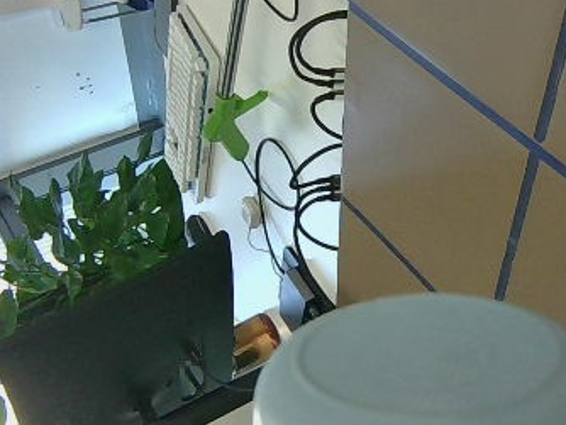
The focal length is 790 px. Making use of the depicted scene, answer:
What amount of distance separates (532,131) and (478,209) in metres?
0.115

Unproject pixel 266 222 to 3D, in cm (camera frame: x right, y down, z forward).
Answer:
(-2.5, 1.6, 130.5)

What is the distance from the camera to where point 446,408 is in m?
0.115

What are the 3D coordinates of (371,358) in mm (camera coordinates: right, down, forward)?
(15, 24, 130)

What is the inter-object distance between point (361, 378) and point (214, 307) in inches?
40.73

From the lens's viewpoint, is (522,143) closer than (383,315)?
No

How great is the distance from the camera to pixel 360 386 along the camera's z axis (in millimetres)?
123

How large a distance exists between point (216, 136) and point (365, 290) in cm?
31.0

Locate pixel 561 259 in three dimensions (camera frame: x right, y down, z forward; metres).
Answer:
(0.209, 0.036, 0.578)

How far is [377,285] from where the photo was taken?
87.9cm

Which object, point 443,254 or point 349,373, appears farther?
point 443,254

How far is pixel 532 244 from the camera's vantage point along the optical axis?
1.975ft

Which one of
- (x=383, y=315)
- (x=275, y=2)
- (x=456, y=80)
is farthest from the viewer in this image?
(x=275, y=2)

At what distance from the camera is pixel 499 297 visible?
0.673 m

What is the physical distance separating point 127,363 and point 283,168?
0.343 m

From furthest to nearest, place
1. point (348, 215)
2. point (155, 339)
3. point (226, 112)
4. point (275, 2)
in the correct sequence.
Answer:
point (155, 339) > point (226, 112) > point (275, 2) > point (348, 215)

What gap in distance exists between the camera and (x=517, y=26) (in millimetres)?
519

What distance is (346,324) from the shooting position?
5.50 inches

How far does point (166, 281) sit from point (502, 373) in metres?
0.949

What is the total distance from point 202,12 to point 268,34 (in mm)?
211

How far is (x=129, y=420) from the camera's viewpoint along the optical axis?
1217 mm

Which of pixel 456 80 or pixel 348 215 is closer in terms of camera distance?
pixel 456 80

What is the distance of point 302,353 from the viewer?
134mm
